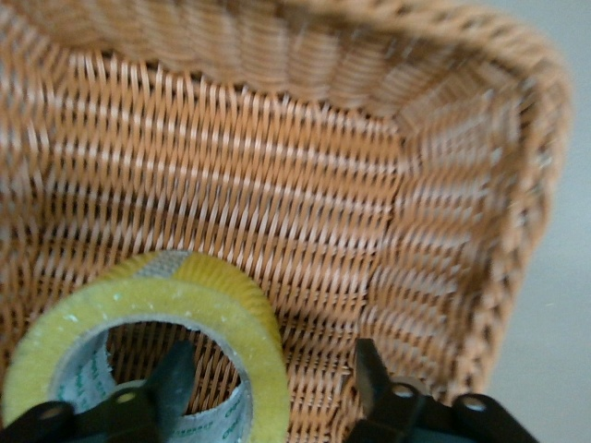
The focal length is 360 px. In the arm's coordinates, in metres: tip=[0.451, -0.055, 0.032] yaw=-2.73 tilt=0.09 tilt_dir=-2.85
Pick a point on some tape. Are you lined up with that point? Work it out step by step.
Tape: pixel (196, 291)
Where the gripper would land: (274, 352)
Offset right in the picture ≈ -0.028 m
Offset up in the picture ≈ 0.040 m
Picture right, in the arm's axes = (cos(yaw), sin(yaw)) = (cos(-2.73), sin(-2.73)) = (-0.916, -0.400)
Picture up, in the arm's axes = (-sin(yaw), cos(yaw)) = (0.400, -0.916)
Move = offset right × picture right + offset up × picture up = -0.028 × (-0.916, -0.400) + 0.040 × (0.400, -0.916) = (0.042, -0.025) m
New position = tip + move = (0.451, -0.055) + (0.042, -0.025) = (0.493, -0.080) m
Distance to move = √(0.042² + (-0.025)²) = 0.049 m
Lined up (within 0.02 m)? 0.049 ≥ 0.02, so no
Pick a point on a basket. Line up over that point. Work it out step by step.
Basket: pixel (360, 151)
Where the gripper would land: (274, 352)
Offset right in the picture ≈ 0.046 m
Offset up in the picture ≈ 0.093 m
Picture right, in the arm's axes = (cos(yaw), sin(yaw)) = (cos(-2.73), sin(-2.73)) = (-0.916, -0.400)
Picture up, in the arm's axes = (-sin(yaw), cos(yaw)) = (0.400, -0.916)
Move = offset right × picture right + offset up × picture up = 0.046 × (-0.916, -0.400) + 0.093 × (0.400, -0.916) = (-0.005, -0.104) m
New position = tip + move = (0.451, -0.055) + (-0.005, -0.104) = (0.446, -0.159) m
Distance to move = √((-0.005)² + (-0.104)²) = 0.104 m
Lined up to begin with (within 0.02 m)? 0.104 ≥ 0.02, so no
